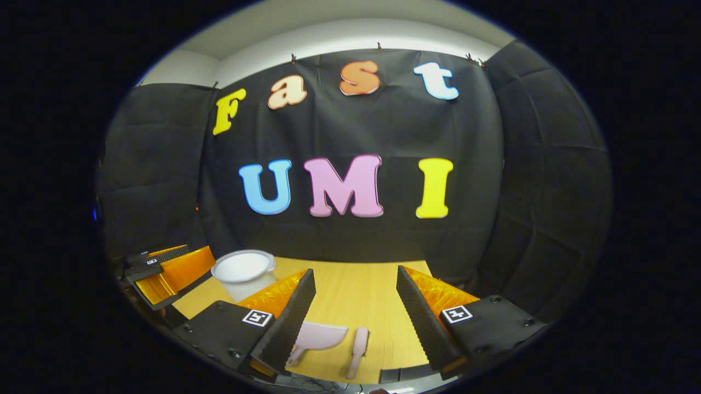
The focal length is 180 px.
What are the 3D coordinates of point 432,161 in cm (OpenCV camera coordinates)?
(26.4, -14.7, 51.7)

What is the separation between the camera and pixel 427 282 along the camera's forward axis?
0.11m

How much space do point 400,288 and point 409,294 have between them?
23 millimetres

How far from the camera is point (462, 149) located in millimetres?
490

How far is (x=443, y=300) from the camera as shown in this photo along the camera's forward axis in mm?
82

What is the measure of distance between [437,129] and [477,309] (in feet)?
1.89

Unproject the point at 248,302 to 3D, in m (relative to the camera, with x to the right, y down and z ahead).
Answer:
(-0.066, 0.074, 0.079)

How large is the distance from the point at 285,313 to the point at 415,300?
0.273 feet

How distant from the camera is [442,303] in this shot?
0.08 metres

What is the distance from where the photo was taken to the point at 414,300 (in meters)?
0.10

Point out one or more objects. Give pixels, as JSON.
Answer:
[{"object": "small broom", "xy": [358, 342]}]

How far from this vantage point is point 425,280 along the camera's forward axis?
0.11 metres

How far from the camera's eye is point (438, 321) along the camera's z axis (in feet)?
0.21

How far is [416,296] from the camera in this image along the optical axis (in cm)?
9.5
